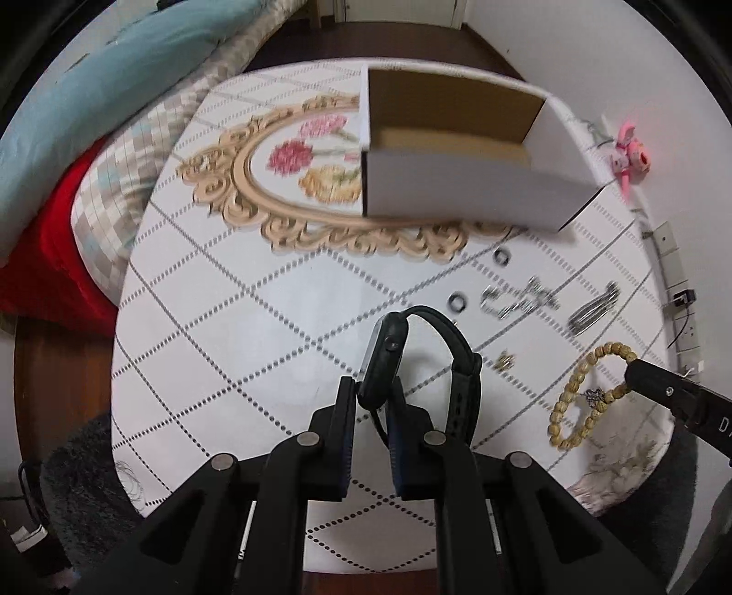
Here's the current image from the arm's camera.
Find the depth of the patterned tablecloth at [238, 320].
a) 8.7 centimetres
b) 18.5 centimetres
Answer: b
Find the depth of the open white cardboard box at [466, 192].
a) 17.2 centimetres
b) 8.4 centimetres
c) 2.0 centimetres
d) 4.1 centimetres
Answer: a
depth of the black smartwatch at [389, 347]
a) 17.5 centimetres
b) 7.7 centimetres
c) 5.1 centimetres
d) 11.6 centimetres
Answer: d
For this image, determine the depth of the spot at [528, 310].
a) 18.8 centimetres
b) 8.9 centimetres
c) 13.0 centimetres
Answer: a
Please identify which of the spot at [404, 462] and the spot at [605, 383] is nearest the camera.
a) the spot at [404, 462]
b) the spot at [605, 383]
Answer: a
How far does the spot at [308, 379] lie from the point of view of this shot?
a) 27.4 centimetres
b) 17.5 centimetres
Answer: b
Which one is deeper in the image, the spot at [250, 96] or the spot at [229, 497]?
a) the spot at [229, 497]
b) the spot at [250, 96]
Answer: b
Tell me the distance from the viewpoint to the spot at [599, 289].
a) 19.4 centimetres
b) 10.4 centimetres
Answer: a
